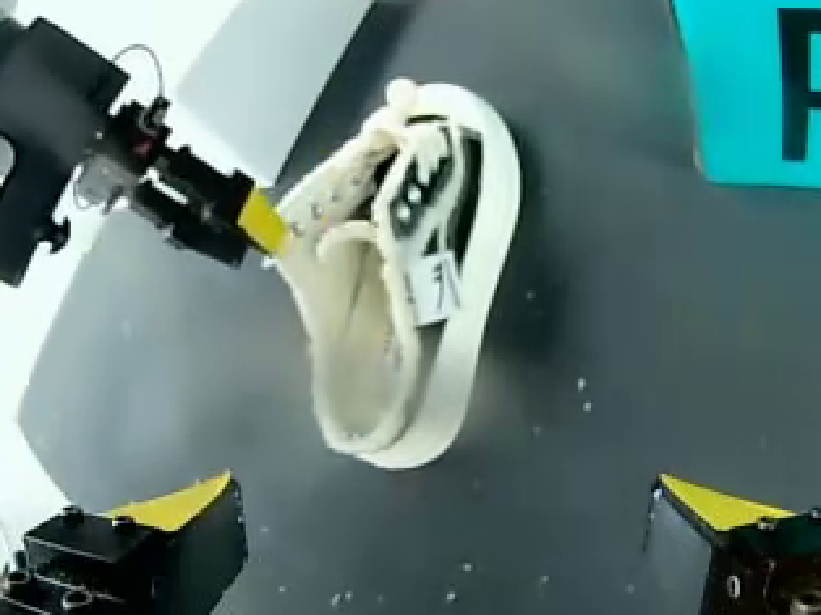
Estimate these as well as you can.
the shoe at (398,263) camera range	28 cm
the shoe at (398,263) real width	12 cm
